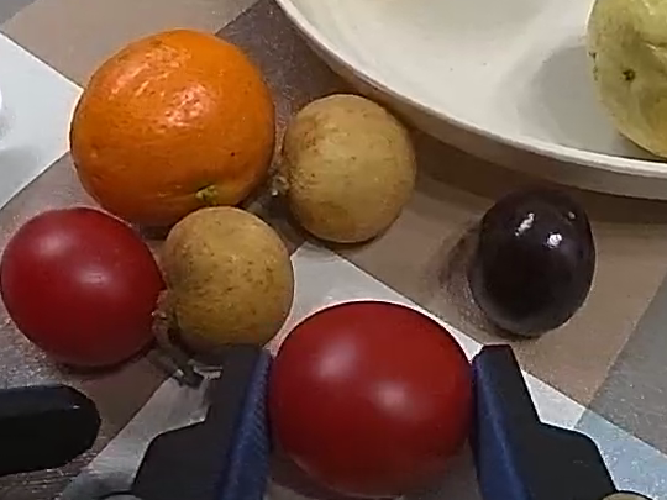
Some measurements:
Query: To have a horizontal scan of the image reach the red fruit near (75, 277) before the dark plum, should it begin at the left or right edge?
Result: left
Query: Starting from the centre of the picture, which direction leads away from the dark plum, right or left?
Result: left
